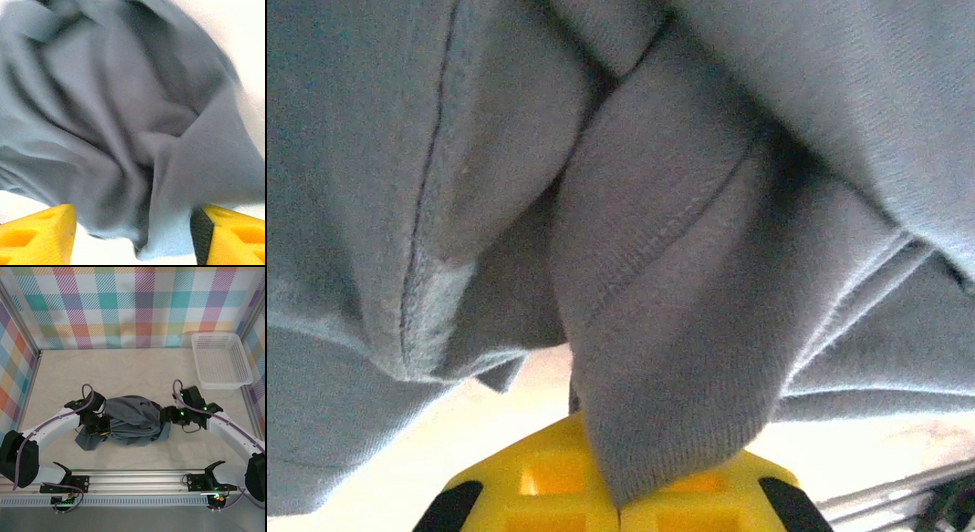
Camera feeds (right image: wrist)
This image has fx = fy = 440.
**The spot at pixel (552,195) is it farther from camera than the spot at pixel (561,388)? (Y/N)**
N

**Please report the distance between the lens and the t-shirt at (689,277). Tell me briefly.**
7.2cm.

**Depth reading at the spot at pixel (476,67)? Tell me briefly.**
Close to 6.7cm.

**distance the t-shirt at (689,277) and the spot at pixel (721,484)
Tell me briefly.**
3.1cm or so.

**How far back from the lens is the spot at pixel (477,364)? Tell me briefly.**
Depth: 9.8cm.

